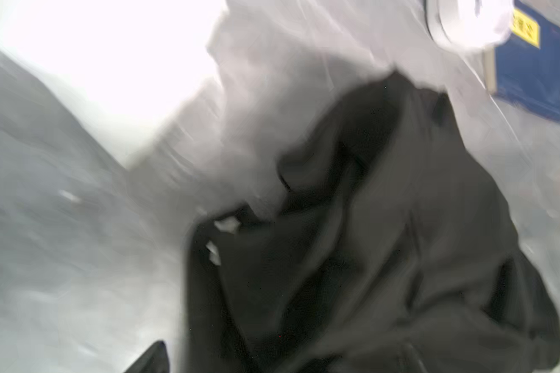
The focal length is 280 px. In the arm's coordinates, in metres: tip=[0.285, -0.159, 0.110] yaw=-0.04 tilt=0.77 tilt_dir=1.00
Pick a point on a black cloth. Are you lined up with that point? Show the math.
Black cloth: at (385, 261)
Going straight down, the gripper lands at: (216, 309)
Gap right in the picture ≈ 0.068 m
Gap up in the picture ≈ 0.028 m
Picture right, in the arm's axes = (cos(yaw), sin(yaw)) = (cos(-0.04), sin(-0.04)) = (0.999, -0.040)
Picture up, in the arm's axes = (-sin(yaw), cos(yaw)) = (0.040, 0.999)
Move = gap right × picture right + gap up × picture up = 0.068 × (0.999, -0.040) + 0.028 × (0.040, 0.999) = (0.069, 0.025) m
New position = tip + move = (0.285, -0.159) + (0.069, 0.025) = (0.354, -0.134) m
Distance to move = √(0.069² + 0.025²) = 0.073 m
Lined up (within 0.02 m)? 0.073 ≥ 0.02, so no
